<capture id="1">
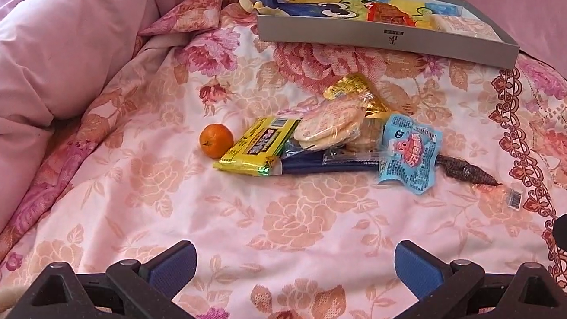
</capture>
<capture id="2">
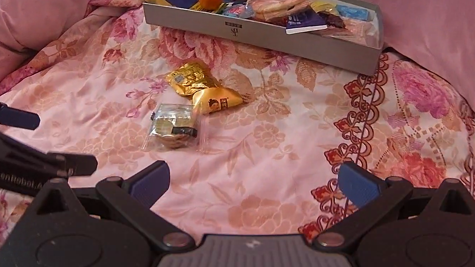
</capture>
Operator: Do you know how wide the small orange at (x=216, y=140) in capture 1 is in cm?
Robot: 3.5
